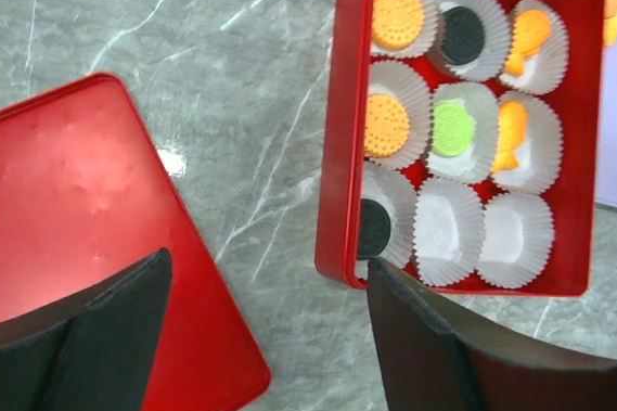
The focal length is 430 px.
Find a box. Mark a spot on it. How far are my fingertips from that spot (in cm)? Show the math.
Where the fingertips would meet: pixel (267, 263), depth ≈ 14.9 cm
Box: pixel (338, 145), depth ≈ 29.7 cm
Ahead = object depth - fingertip depth = 29.7 - 14.9 = 14.8 cm
Right of the fingertips ≈ 4.4 cm
Down from the fingertips ≈ -6.5 cm
Straight-line distance = √(ahead² + right² + down²) = √(14.8² + 4.4² + (-6.5)²) = 16.8 cm
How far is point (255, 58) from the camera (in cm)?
31.3
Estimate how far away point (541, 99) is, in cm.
36.6
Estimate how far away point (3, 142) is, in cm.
26.7
